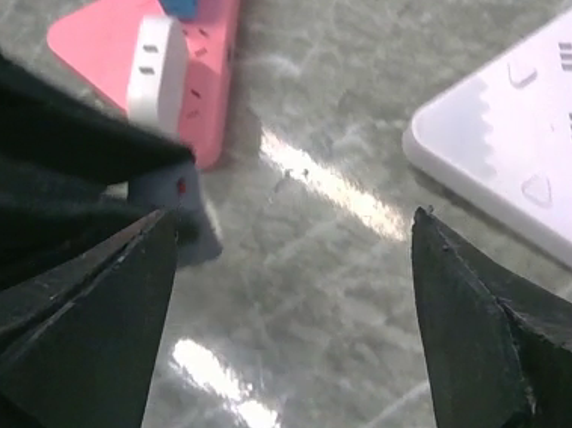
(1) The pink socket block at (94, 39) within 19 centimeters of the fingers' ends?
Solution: No.
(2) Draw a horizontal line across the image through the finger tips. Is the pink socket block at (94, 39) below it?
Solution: No.
